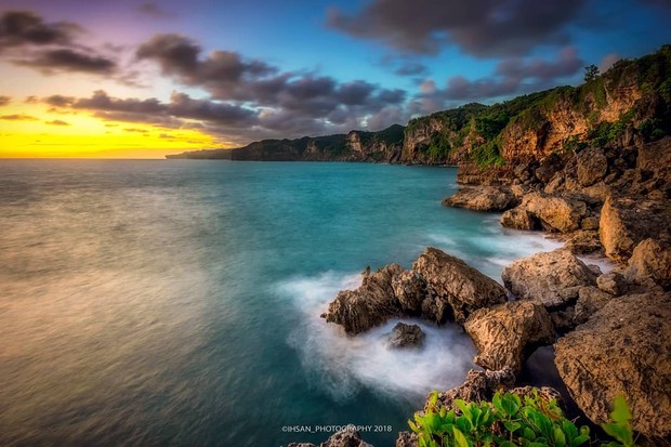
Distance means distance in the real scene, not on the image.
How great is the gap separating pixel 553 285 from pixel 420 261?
4.29 m

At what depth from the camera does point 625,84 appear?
34438 millimetres

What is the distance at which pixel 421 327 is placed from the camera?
10.4 m

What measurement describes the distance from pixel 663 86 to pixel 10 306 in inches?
1922

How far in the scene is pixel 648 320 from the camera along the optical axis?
21.3ft

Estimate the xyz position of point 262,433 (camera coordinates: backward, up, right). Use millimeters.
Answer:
(-7504, -4710, -1639)

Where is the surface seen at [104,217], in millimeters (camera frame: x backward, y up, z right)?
(-31984, 621, -22095)

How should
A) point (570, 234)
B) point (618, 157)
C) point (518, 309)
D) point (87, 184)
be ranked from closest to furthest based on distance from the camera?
point (518, 309), point (570, 234), point (618, 157), point (87, 184)

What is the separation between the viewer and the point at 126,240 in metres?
23.3

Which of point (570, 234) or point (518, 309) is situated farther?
point (570, 234)

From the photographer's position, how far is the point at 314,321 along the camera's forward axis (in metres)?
11.8

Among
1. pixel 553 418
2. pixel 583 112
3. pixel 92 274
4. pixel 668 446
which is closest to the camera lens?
pixel 553 418

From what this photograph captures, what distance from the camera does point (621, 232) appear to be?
535 inches

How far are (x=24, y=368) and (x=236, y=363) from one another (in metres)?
6.01

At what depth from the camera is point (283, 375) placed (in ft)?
30.7

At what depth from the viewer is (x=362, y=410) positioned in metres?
7.85

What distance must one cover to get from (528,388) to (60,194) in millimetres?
63364

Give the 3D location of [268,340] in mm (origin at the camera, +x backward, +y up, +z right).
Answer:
(-11039, -3858, -2197)

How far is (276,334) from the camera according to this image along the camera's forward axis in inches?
445

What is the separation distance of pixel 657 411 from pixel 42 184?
87.0 meters

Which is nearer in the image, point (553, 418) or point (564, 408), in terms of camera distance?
point (553, 418)

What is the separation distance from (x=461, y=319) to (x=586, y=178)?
25.2 metres

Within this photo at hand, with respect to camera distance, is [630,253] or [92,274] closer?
[630,253]
